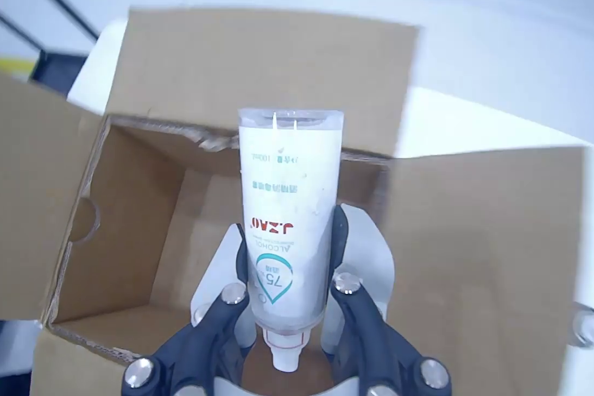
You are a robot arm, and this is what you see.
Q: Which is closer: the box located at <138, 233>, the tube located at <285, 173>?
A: The tube.
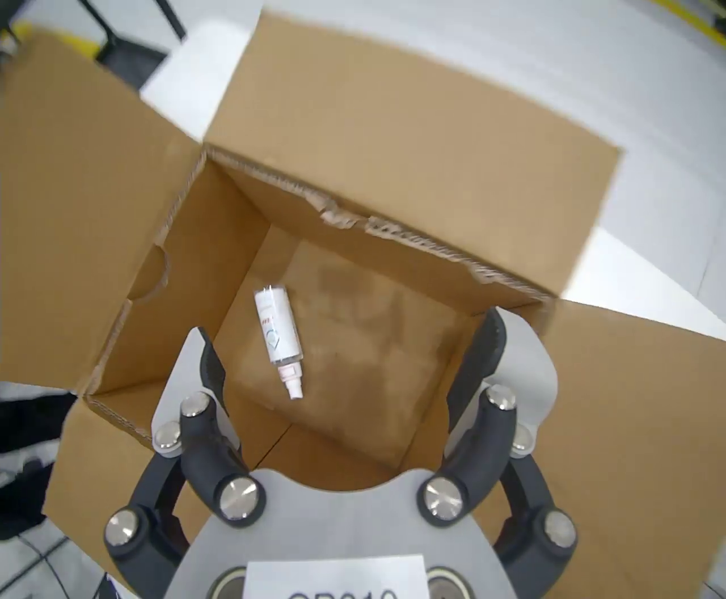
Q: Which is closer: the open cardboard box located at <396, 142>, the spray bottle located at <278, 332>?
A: The open cardboard box.
